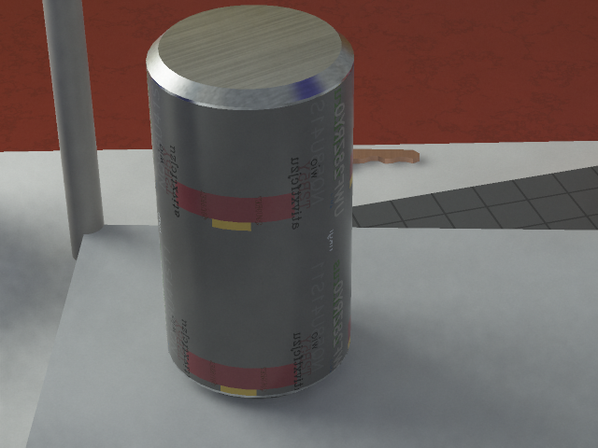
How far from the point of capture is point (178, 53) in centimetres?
45.9

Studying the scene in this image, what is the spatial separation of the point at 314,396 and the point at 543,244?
0.129m

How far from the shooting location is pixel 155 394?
1.674 feet

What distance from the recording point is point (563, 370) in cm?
51.9

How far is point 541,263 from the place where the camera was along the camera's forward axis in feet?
1.879

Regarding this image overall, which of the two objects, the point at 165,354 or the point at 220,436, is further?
the point at 165,354

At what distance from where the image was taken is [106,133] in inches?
80.55

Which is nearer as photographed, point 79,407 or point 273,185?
point 273,185

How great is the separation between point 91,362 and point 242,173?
0.373ft

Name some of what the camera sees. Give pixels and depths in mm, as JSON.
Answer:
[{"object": "can", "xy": [254, 196], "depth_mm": 456}]

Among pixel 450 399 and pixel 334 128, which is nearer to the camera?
pixel 334 128

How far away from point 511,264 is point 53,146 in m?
1.512

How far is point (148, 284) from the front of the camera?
0.564 metres

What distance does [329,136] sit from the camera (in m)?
0.457

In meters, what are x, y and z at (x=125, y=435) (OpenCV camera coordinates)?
(-0.058, 0.071, 0.493)

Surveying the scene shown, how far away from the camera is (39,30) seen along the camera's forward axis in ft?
7.593

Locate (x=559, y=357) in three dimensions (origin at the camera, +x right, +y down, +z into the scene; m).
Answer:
(0.093, 0.048, 0.525)

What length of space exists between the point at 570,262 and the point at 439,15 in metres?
1.811
